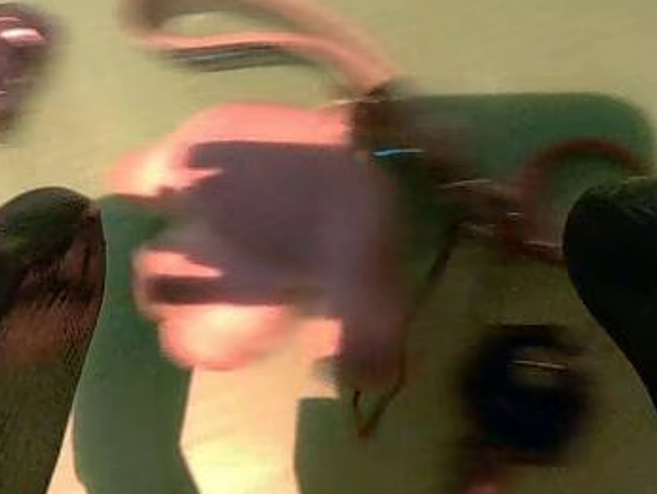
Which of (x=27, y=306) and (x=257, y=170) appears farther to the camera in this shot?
(x=257, y=170)

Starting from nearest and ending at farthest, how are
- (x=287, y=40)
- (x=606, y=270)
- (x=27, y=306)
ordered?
(x=27, y=306) → (x=606, y=270) → (x=287, y=40)

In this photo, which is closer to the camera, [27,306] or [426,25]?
[27,306]

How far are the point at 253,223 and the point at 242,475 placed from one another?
3.7 cm

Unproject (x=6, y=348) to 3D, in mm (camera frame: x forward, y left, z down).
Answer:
(71, 30, 9)

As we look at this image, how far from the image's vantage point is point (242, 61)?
0.126 meters

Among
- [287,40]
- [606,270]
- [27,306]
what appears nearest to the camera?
[27,306]

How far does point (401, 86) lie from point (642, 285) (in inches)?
2.03

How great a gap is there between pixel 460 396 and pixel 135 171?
6.0cm

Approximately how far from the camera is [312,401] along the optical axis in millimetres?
117

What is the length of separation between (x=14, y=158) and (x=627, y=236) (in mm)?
93

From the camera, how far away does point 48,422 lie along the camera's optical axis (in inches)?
3.29

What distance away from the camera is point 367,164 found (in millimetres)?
114

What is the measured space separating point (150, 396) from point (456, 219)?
0.176 feet

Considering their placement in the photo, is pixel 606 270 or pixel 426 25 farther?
pixel 426 25

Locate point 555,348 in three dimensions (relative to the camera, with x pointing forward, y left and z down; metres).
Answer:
(0.114, -0.032, 0.014)

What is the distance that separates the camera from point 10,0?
127 mm

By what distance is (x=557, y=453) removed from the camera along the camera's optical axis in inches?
4.35

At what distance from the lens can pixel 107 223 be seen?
0.395ft

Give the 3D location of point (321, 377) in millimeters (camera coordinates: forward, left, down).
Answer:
(117, 1, 19)

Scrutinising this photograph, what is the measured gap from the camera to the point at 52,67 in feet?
0.410

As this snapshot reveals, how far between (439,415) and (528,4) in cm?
7.0

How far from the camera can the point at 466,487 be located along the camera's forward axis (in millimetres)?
113
